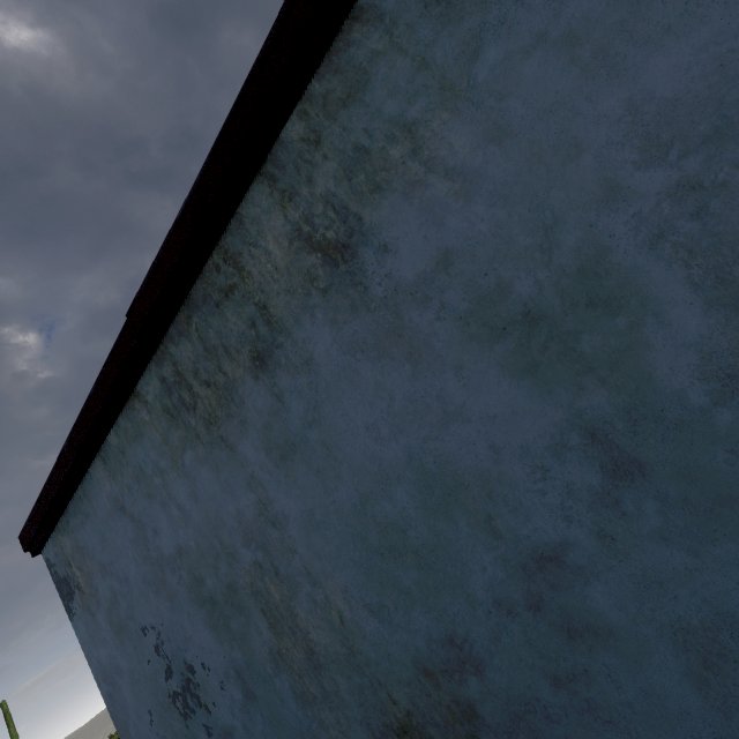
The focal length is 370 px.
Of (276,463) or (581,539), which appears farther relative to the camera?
(276,463)

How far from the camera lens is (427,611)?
1.61 meters

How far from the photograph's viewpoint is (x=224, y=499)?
7.25ft

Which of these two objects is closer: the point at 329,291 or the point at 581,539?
the point at 581,539

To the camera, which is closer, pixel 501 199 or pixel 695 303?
pixel 695 303

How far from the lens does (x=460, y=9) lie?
1.35 metres

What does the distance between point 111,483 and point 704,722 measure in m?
3.48

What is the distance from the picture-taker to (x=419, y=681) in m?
1.66

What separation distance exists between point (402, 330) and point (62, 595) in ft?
13.8

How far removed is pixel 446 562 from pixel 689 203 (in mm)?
1514

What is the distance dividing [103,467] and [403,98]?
3.20 metres

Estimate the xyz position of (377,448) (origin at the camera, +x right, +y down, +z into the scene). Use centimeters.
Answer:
(3, 36, 167)

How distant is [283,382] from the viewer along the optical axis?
1.91m

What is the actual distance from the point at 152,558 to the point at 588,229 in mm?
3234

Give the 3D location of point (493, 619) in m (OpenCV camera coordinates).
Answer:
(0.50, 1.00, 1.48)

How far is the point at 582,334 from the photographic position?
125 cm

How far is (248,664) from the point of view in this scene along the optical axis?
2.23 m

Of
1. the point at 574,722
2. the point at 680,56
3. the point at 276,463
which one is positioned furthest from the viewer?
the point at 276,463

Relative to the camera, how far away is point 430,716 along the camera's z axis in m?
1.65

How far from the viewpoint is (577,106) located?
3.93ft

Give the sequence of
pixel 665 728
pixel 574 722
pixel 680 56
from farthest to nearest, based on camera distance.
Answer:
pixel 574 722, pixel 665 728, pixel 680 56

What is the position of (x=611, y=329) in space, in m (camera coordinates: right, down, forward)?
(0.79, -0.13, 1.21)

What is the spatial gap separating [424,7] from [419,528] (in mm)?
2076
